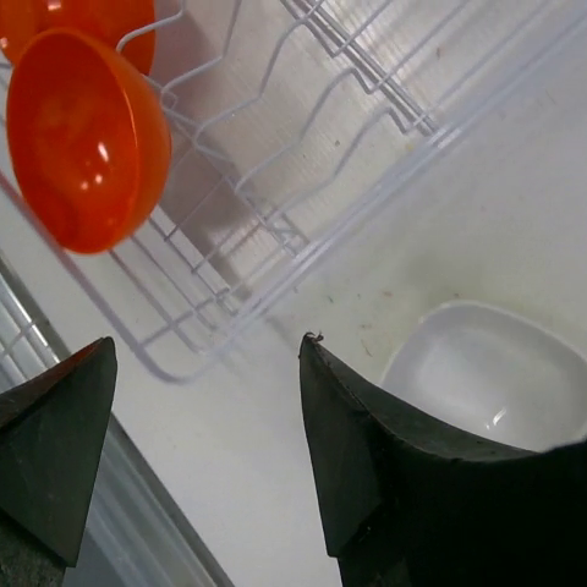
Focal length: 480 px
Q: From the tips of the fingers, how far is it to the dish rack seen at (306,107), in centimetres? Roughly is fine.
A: roughly 22 cm
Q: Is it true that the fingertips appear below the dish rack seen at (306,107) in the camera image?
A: yes
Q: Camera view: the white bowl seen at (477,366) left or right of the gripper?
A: right
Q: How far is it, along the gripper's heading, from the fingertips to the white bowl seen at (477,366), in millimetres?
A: roughly 76 mm
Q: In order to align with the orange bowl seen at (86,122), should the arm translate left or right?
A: left
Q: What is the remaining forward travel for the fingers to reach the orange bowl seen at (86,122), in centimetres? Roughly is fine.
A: roughly 16 cm
